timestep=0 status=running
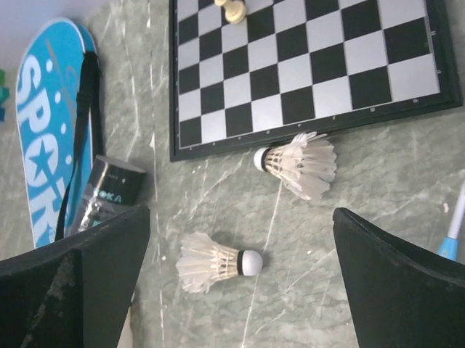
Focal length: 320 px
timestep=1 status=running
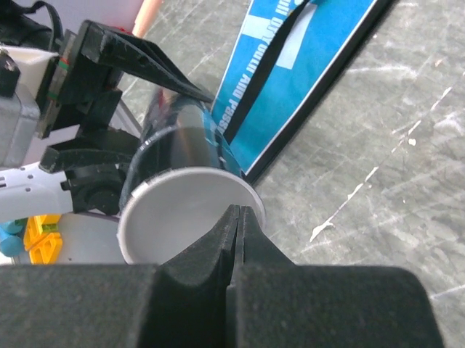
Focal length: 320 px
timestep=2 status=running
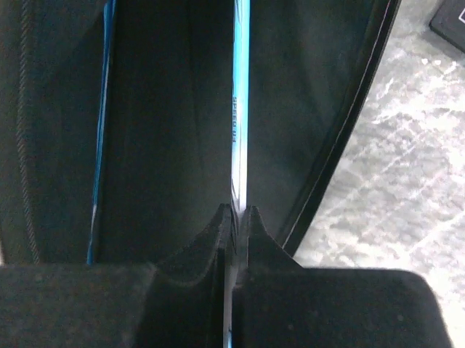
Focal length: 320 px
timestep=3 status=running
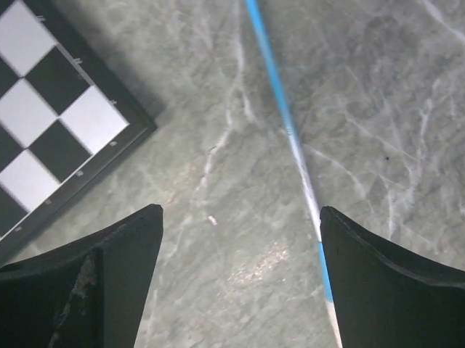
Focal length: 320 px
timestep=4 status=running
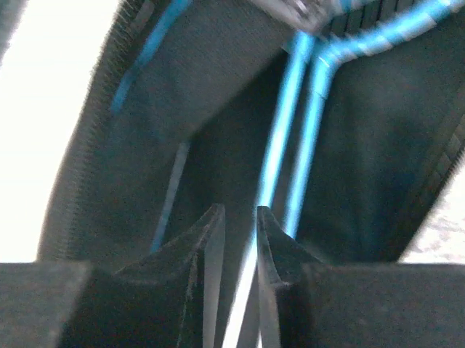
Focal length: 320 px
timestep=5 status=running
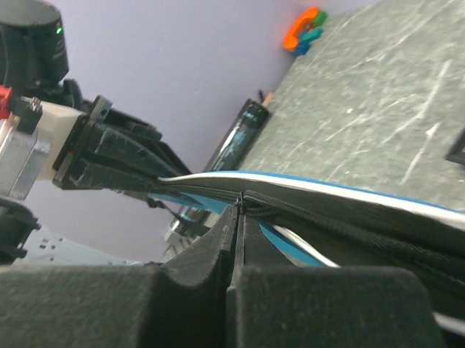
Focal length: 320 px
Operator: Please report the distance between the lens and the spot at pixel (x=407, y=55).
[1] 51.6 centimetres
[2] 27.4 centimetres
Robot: 1
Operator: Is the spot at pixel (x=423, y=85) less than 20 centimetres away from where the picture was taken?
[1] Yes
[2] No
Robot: 2
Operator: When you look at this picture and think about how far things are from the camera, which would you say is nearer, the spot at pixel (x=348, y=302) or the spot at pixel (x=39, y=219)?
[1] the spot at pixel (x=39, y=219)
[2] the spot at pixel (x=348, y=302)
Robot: 2
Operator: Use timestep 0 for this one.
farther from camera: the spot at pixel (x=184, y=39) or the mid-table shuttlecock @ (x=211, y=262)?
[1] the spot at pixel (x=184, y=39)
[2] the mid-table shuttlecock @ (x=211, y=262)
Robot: 1
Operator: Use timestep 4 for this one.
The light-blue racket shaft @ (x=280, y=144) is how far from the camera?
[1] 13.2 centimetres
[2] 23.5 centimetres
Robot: 2
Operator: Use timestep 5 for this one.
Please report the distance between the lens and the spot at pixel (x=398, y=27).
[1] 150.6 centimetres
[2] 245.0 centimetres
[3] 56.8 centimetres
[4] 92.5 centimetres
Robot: 3
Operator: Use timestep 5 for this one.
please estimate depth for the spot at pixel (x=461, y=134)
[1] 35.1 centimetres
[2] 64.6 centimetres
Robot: 1
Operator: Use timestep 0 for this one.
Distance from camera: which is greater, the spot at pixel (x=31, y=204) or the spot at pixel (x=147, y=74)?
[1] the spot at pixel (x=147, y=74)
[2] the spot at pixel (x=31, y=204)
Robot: 2
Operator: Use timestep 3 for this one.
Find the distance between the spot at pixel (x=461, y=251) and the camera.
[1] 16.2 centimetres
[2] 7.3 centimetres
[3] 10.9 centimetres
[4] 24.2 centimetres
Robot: 4
